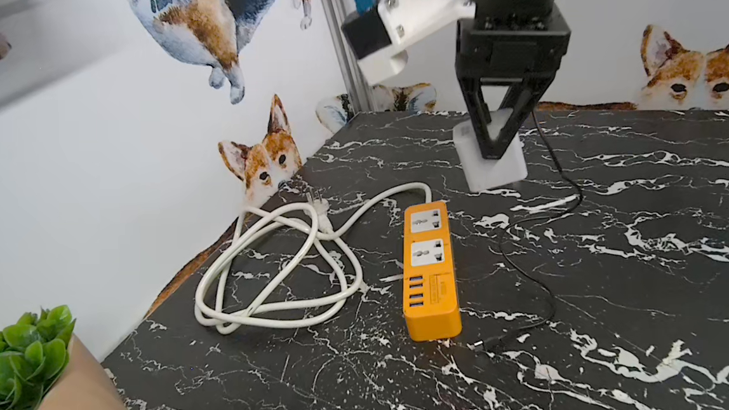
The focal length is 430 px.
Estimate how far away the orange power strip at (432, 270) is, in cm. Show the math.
Actual size ≈ 4.7 cm
Opposite edges: (404, 274), (453, 268)
Size in the image = √((453 − 404)² + (274 − 268)²) = 49 px
Depth = focal length × actual size ÷ size in the image = 430 × 4.7 ÷ 49 = 41.2 cm
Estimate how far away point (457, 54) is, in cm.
26.7
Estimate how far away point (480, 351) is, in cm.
37.0
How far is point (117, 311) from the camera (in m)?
0.52
